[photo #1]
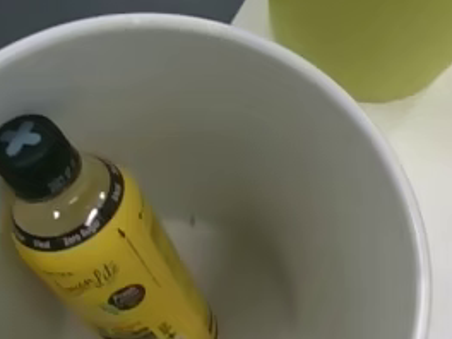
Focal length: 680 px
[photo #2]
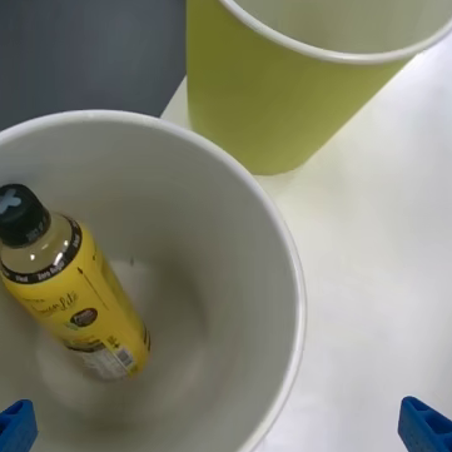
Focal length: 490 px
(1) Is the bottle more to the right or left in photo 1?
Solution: left
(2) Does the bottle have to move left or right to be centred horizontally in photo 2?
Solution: right
